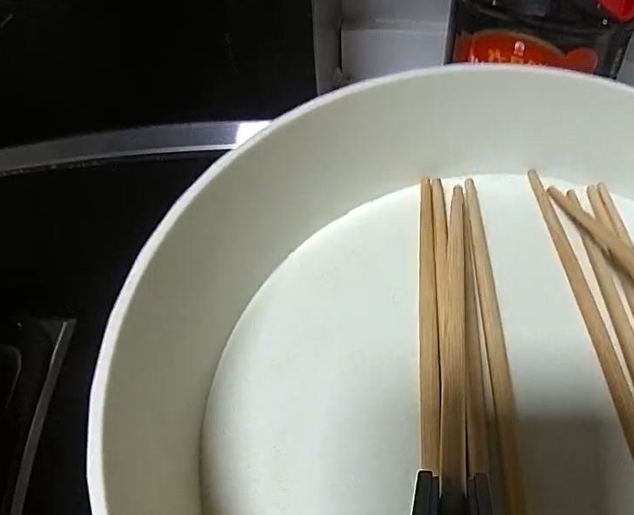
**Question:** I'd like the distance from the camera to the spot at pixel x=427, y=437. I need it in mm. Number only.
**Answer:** 163

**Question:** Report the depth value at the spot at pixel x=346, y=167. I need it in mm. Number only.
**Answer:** 221

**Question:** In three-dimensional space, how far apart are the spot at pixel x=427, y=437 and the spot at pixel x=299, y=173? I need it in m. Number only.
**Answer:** 0.111

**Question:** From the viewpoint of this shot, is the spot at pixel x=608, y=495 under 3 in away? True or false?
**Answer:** false

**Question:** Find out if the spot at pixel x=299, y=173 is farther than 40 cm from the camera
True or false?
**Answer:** false

